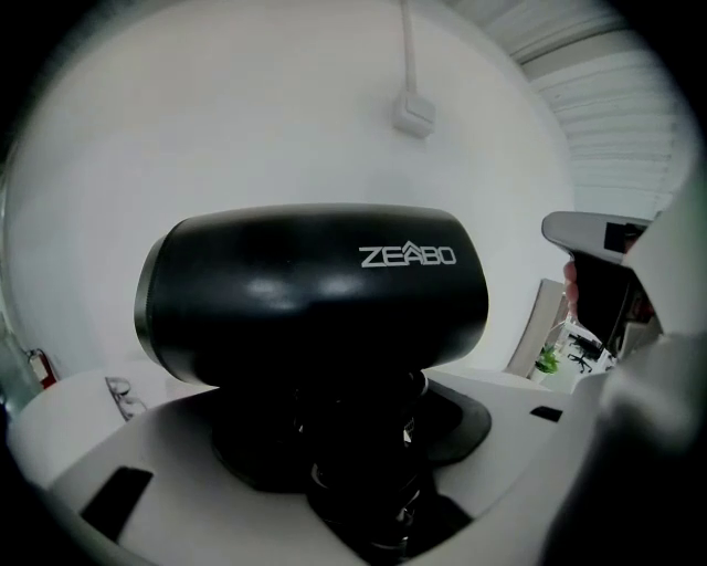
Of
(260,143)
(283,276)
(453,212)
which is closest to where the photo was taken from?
(283,276)

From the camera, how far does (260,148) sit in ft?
0.745

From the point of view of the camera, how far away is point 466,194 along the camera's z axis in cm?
35.6

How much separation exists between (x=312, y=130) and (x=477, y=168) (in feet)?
1.432

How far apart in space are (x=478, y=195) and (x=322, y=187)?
422mm

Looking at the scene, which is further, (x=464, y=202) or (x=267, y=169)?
(x=464, y=202)

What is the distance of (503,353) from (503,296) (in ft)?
0.691

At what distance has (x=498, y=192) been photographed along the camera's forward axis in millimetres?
386

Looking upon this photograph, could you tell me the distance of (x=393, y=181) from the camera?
0.304 metres

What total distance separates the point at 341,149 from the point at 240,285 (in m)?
0.326

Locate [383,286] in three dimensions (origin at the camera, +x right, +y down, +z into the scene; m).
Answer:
(0.013, 0.001, 0.070)

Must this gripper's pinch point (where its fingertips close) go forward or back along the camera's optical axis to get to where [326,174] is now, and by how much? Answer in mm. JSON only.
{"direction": "forward", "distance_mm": 161}

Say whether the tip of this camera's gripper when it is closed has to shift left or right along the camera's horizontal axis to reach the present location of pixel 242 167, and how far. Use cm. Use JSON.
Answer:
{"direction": "left", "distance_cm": 20.5}

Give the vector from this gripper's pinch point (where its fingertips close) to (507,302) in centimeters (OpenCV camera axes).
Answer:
(61.4, 2.3, 41.9)

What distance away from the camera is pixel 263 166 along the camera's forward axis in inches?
9.40

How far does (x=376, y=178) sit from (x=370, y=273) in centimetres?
30.5

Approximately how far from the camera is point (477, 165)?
0.342 m

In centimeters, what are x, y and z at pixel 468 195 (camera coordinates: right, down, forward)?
(30.6, -23.4, 35.9)

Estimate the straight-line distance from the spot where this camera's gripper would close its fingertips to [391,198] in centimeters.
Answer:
31.2

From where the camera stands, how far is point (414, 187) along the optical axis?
12.52 inches

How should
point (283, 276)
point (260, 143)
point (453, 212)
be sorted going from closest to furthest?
point (283, 276) < point (260, 143) < point (453, 212)

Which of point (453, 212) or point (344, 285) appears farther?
point (453, 212)

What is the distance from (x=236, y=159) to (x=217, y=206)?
9.1cm

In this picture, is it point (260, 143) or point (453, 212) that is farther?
point (453, 212)

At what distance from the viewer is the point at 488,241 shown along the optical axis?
419 mm

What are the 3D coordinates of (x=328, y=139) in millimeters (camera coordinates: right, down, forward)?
(-46, -268, 252)

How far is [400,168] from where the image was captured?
30.0cm
